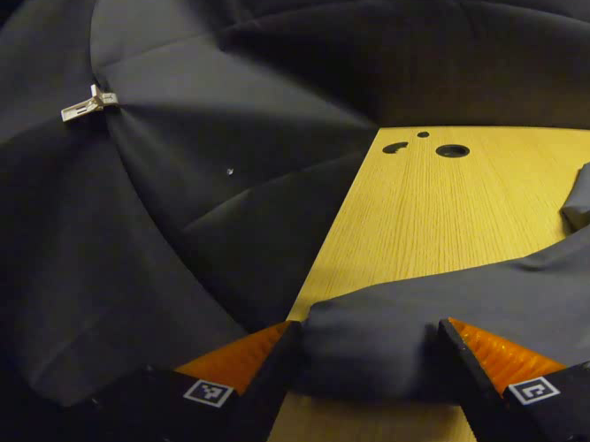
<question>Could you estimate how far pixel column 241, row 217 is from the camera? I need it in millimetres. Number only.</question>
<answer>554</answer>
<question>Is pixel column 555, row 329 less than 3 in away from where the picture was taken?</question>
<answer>no</answer>
